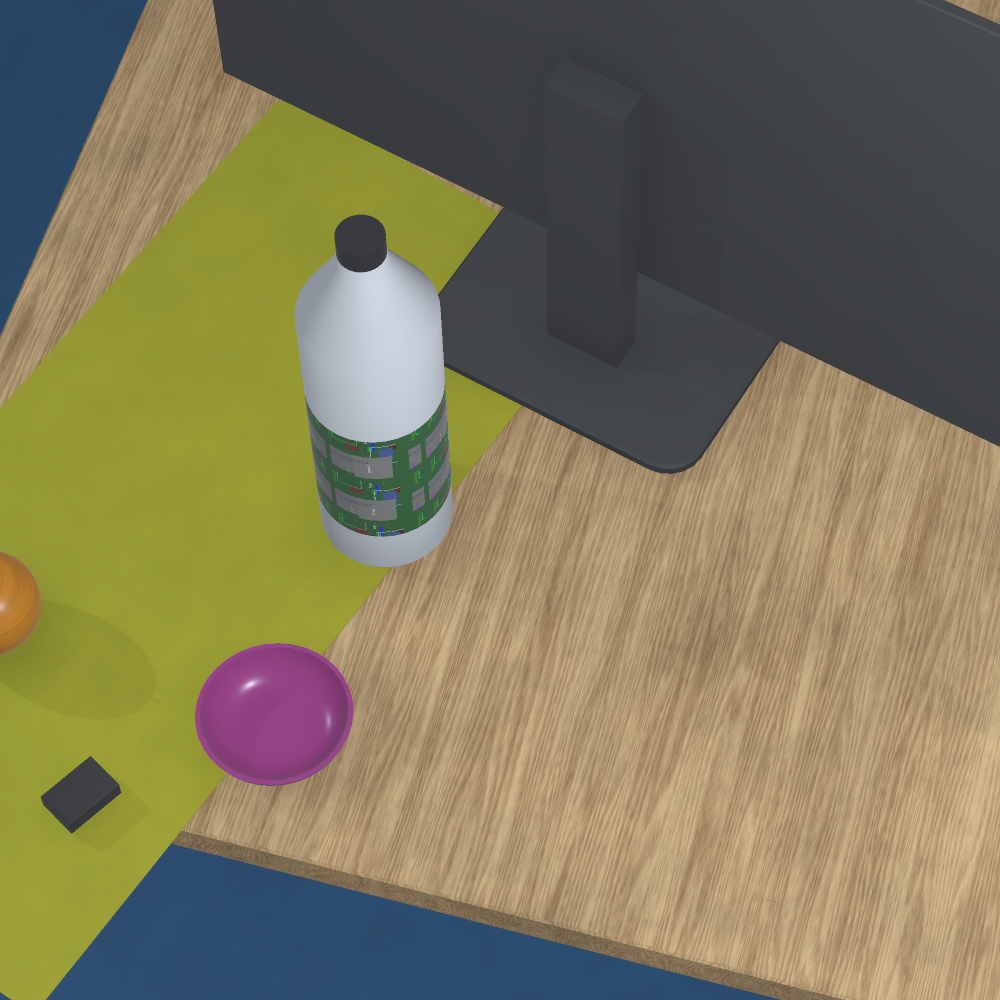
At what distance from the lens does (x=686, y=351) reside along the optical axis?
6.902 ft

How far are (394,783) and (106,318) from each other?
0.413 meters

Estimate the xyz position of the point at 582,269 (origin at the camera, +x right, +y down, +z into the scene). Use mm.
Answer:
(54, -151, 2023)

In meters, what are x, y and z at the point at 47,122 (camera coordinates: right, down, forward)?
(-0.496, -0.414, 3.385)

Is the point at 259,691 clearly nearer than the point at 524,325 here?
Yes

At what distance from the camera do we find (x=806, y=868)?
1.917 meters

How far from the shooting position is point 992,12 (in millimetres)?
2265

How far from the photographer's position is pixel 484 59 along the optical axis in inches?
76.59

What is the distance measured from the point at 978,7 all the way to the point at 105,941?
1226 mm

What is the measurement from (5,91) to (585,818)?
5.634 ft

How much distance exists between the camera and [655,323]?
83.31 inches

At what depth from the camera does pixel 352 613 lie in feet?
6.612

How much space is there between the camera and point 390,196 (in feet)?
7.179

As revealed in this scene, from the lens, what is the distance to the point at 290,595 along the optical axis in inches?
79.65

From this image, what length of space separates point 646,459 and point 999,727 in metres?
0.295

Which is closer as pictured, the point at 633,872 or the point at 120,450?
the point at 633,872

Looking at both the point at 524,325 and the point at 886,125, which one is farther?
the point at 524,325
